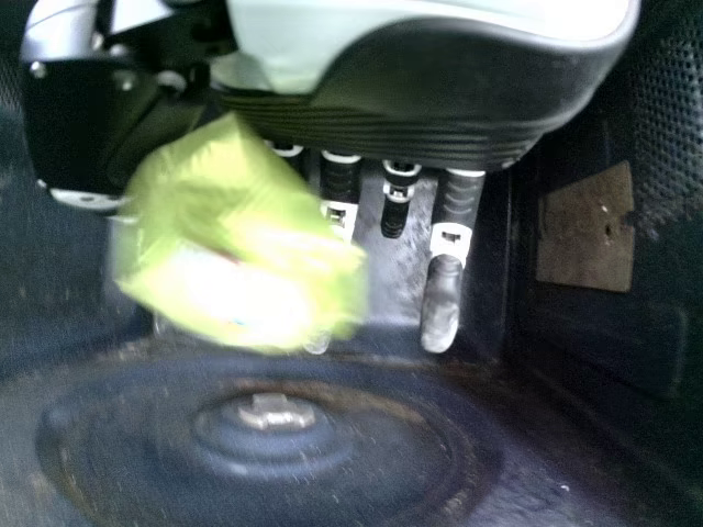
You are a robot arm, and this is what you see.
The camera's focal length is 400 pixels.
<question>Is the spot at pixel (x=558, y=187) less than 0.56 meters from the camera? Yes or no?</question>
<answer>Yes.</answer>
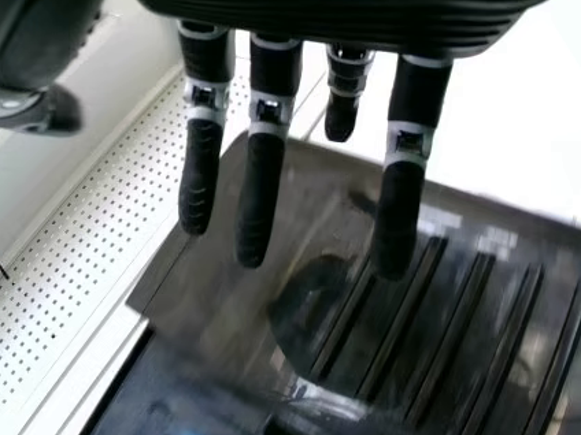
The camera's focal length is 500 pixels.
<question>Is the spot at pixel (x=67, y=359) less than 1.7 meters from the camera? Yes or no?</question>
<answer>Yes.</answer>
